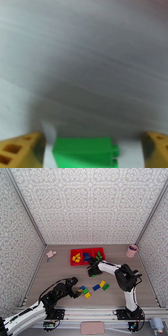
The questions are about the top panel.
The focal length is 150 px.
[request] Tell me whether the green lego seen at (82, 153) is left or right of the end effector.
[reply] left
